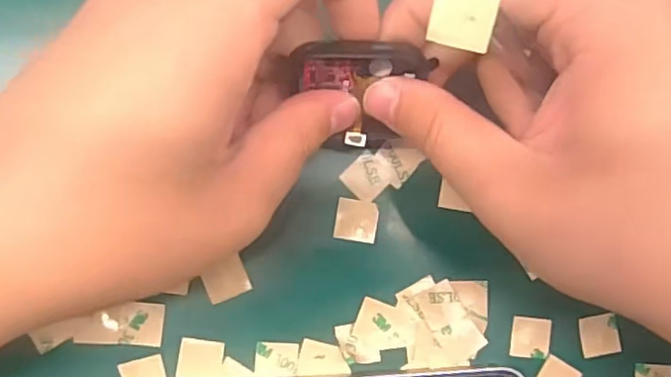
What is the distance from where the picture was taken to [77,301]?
0.532ft

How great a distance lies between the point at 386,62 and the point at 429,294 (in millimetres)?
88

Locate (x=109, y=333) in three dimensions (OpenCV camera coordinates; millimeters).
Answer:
(-79, 51, 222)

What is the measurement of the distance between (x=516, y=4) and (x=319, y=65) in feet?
0.200

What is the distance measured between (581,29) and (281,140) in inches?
3.35

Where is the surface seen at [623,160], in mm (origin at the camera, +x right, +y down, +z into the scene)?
(71, -7, 153)

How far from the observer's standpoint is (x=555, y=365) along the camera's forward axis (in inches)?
9.21

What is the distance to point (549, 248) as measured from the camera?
167 mm

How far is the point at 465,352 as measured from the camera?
0.230 meters

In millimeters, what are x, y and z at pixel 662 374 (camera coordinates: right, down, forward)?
(126, 72, 236)

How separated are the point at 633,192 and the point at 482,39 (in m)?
0.053

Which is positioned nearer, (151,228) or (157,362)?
(151,228)

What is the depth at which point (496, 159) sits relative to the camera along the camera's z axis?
0.563 feet

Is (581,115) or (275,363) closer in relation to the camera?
(581,115)

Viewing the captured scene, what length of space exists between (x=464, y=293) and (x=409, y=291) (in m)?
0.021

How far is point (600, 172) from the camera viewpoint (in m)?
0.156

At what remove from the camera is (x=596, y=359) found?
236mm

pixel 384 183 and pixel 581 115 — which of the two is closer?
pixel 581 115

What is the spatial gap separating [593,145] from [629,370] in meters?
0.124

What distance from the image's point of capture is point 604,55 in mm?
150

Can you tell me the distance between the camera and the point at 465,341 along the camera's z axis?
230 millimetres
